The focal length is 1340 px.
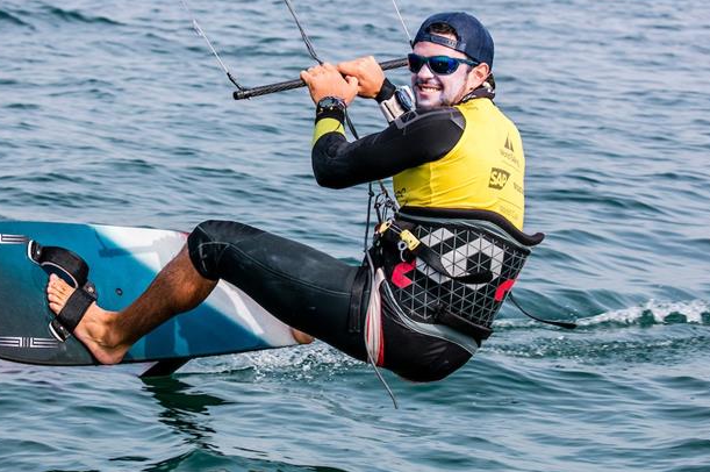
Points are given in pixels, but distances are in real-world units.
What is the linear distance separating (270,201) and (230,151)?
219 cm

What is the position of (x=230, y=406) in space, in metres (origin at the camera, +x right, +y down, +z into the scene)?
(-0.74, 1.01, 7.99)

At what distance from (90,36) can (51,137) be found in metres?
7.85

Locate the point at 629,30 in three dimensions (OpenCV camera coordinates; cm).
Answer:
(620, -464, 3042)

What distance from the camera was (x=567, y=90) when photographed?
70.4ft

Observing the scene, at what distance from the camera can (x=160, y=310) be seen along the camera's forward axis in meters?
6.76

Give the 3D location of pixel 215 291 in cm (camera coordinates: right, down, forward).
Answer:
(-86, 34, 823)

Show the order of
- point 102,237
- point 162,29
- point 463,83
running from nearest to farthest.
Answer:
point 463,83 → point 102,237 → point 162,29

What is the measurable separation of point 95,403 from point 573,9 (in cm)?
2804

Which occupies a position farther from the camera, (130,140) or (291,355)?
(130,140)

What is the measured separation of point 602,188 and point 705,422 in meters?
6.69

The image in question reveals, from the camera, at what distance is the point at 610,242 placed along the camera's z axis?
41.5ft

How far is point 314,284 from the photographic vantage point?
626 cm

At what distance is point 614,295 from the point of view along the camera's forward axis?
10.9 m

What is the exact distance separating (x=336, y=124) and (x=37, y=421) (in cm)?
267

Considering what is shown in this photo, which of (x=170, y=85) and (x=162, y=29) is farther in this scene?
(x=162, y=29)

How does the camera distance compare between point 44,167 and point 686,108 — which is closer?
point 44,167

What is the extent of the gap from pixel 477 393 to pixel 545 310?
2.08 m

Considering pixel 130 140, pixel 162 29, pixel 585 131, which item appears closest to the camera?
pixel 130 140

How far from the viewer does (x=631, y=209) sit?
13979 mm

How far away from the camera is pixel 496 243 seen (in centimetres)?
612

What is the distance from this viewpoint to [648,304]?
10699mm

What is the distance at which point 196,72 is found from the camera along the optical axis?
1982 centimetres
